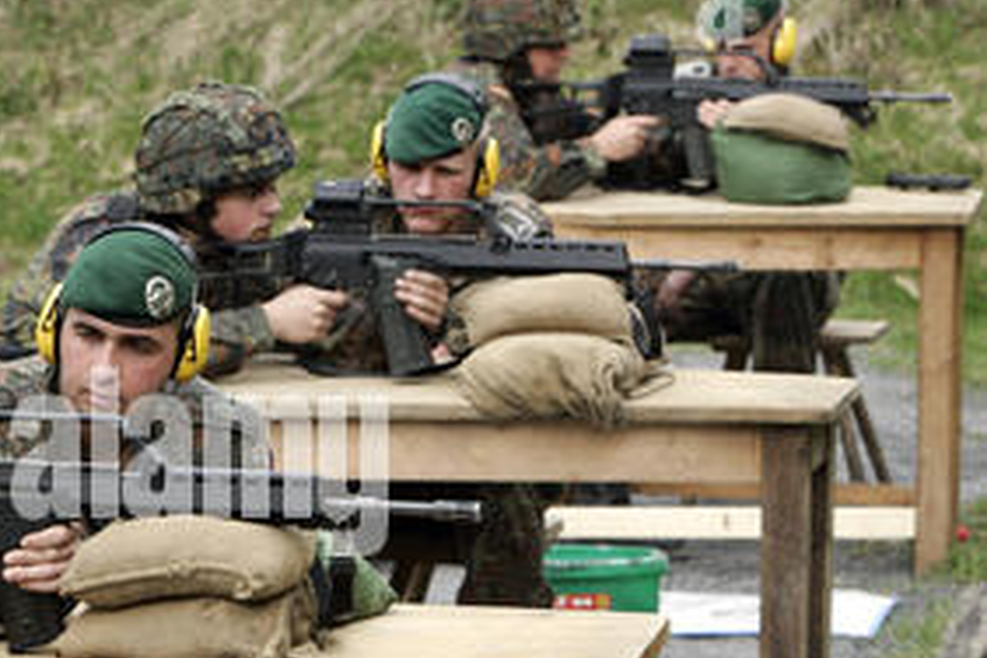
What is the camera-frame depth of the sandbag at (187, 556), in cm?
807.7
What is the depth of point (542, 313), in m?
11.854
